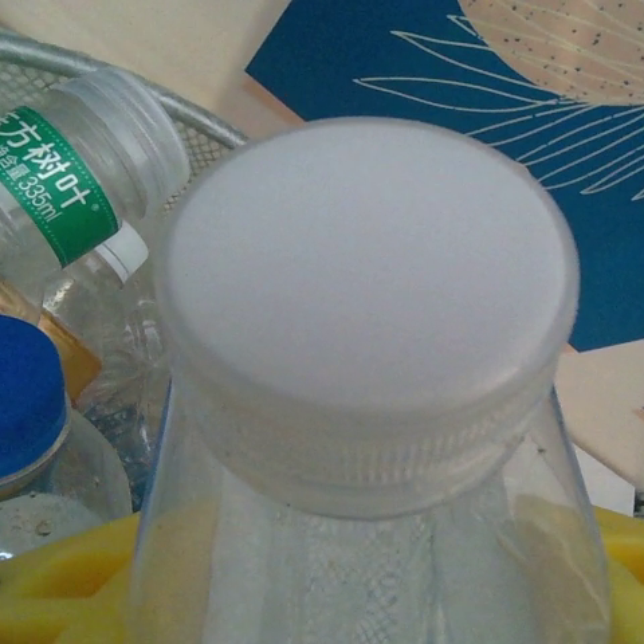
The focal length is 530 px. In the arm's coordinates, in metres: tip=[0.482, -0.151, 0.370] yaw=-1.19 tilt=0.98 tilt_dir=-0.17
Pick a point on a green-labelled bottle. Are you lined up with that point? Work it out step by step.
Green-labelled bottle: pixel (51, 175)
Going straight down, the gripper lands at: (369, 517)
Gap right in the picture: about -0.055 m
Gap up in the picture: about 0.081 m
Picture right, in the arm's axes = (cos(yaw), sin(yaw)) = (cos(-1.19), sin(-1.19)) = (0.372, -0.928)
Picture up, in the arm's axes = (-sin(yaw), cos(yaw)) = (0.928, 0.372)
Move = gap right * picture right + gap up * picture up = -0.055 * (0.372, -0.928) + 0.081 * (0.928, 0.372) = (0.055, 0.081) m
Target = tip + move = (0.482, -0.151) + (0.055, 0.081) = (0.537, -0.070) m
Distance to move = sqrt(0.055^2 + 0.081^2) = 0.098 m
Lined up (within 0.02 m)? 0.098 >= 0.02, so no
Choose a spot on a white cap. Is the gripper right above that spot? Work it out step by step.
White cap: pixel (365, 309)
Going straight down, the gripper lands at: (369, 517)
Gap right in the picture: about -0.028 m
Gap up in the picture: about 0.022 m
Picture right, in the arm's axes = (cos(yaw), sin(yaw)) = (cos(-1.19), sin(-1.19)) = (0.372, -0.928)
Picture up, in the arm's axes = (-sin(yaw), cos(yaw)) = (0.928, 0.372)
Move = gap right * picture right + gap up * picture up = -0.028 * (0.372, -0.928) + 0.022 * (0.928, 0.372) = (0.010, 0.034) m
Target = tip + move = (0.482, -0.151) + (0.010, 0.034) = (0.492, -0.117) m
Distance to move = sqrt(0.010^2 + 0.034^2) = 0.035 m
Lined up (within 0.02 m)? 0.035 >= 0.02, so no
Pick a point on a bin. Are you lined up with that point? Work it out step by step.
Bin: pixel (24, 54)
Going straight down, the gripper lands at: (369, 517)
Gap right in the picture: about -0.067 m
Gap up in the picture: about 0.126 m
Picture right, in the arm's axes = (cos(yaw), sin(yaw)) = (cos(-1.19), sin(-1.19)) = (0.372, -0.928)
Picture up, in the arm's axes = (-sin(yaw), cos(yaw)) = (0.928, 0.372)
Move = gap right * picture right + gap up * picture up = -0.067 * (0.372, -0.928) + 0.126 * (0.928, 0.372) = (0.092, 0.109) m
Target = tip + move = (0.482, -0.151) + (0.092, 0.109) = (0.574, -0.042) m
Distance to move = sqrt(0.092^2 + 0.109^2) = 0.143 m
Lined up (within 0.02 m)? 0.143 >= 0.02, so no
